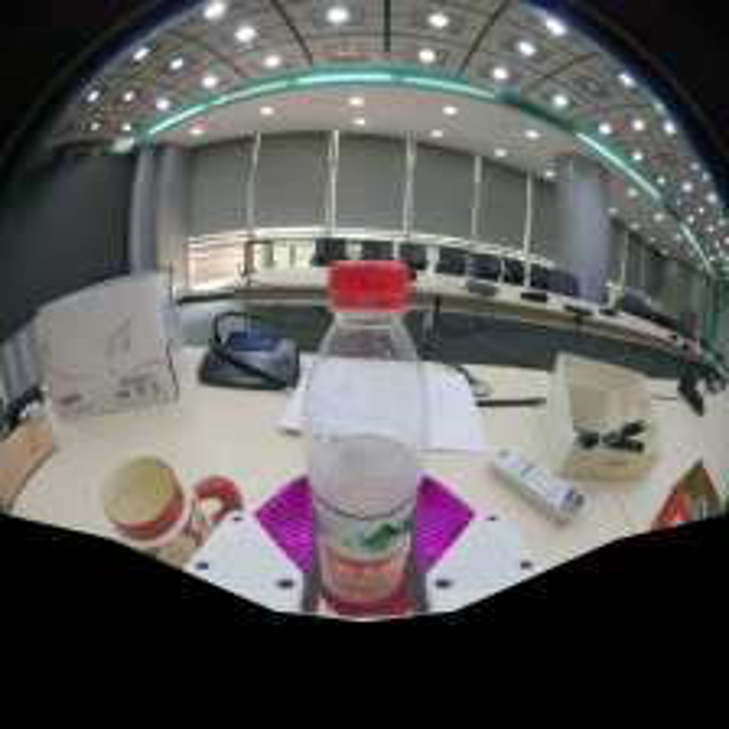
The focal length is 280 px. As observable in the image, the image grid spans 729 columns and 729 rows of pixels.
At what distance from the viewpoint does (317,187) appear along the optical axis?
4.116 meters

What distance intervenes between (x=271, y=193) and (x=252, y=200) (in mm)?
360

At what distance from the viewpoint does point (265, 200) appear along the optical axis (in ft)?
13.312

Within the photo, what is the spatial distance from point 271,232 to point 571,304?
4.498 metres

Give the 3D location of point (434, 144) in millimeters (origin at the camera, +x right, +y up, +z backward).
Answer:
(1259, 4032, -3966)

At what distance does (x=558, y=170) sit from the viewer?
286.9 centimetres

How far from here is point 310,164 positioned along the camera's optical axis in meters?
3.912

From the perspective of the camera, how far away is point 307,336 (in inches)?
87.73

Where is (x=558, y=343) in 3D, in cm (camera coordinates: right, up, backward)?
(163.7, 16.7, -202.1)

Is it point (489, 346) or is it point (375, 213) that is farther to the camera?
point (375, 213)

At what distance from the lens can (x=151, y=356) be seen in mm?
361

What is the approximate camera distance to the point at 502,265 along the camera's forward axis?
16.149 ft

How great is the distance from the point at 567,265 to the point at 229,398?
455.9 centimetres

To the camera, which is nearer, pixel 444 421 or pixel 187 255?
pixel 444 421

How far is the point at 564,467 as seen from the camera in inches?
11.32

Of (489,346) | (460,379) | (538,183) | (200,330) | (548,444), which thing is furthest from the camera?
(538,183)

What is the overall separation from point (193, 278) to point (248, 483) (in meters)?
5.370

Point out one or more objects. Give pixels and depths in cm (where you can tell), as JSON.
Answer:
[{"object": "white sign", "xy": [105, 343]}, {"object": "clear plastic water bottle", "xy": [366, 440]}, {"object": "pale table", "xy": [229, 440], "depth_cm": 34.4}, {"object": "white box", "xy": [603, 418], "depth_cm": 32.6}, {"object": "dark bag", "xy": [245, 346], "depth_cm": 52.7}, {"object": "small white packet", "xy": [538, 489], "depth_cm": 25.5}]
